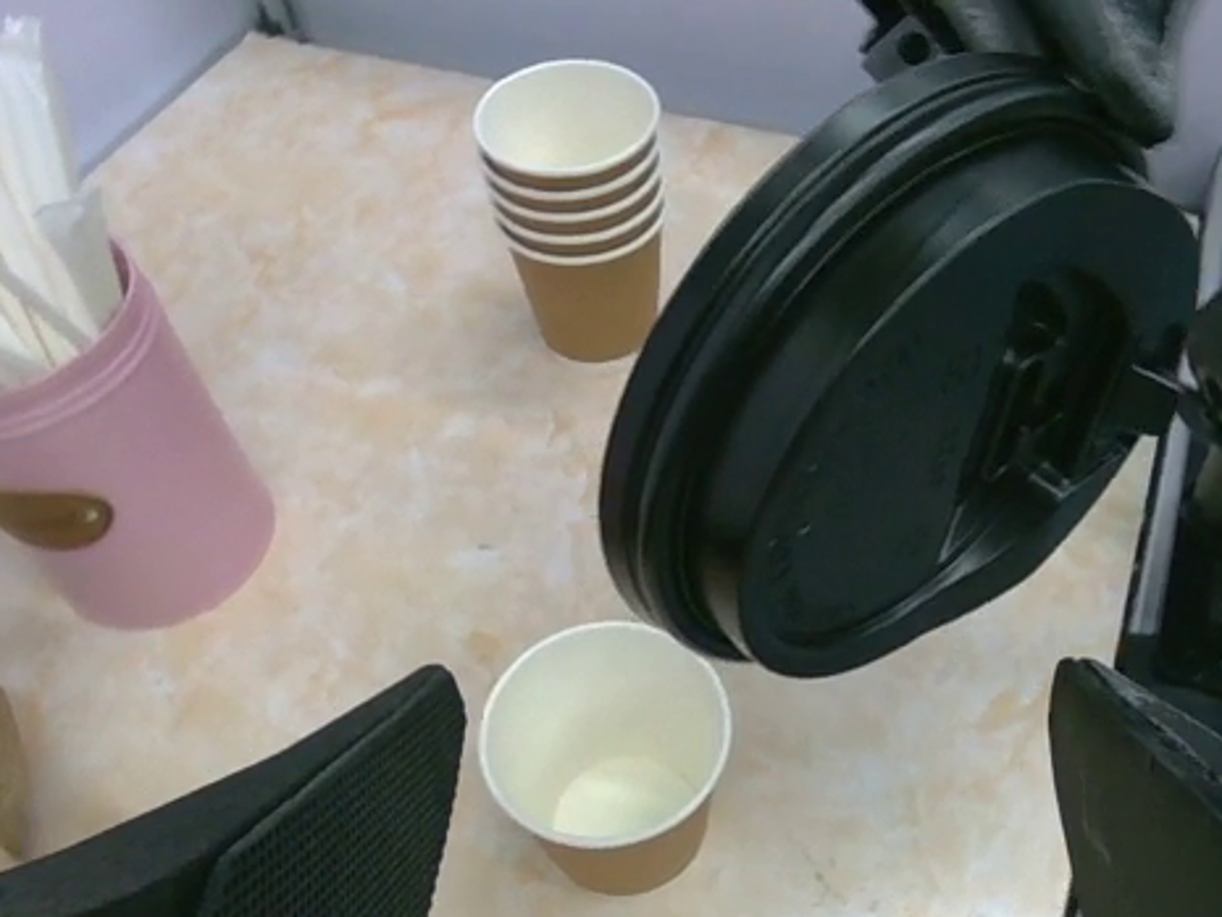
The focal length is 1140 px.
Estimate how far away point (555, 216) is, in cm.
53.0
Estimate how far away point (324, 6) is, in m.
0.90
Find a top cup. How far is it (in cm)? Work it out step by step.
Location: (568, 114)
Edges: (474, 126), (655, 126)
Apparent span = 655 - 474 = 181 px
Physical span: about 8.6 cm
Depth = focal length * physical span / apparent span = 1140 * 8.6 / 181 = 54.2 cm
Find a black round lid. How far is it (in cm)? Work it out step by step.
Location: (894, 398)
Edges: (671, 630), (1114, 132)
Apparent span = sqrt((1114 - 671)^2 + (630 - 132)^2) = 667 px
Physical span: about 8.0 cm
Depth = focal length * physical span / apparent span = 1140 * 8.0 / 667 = 13.7 cm
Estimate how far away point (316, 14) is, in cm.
90.7
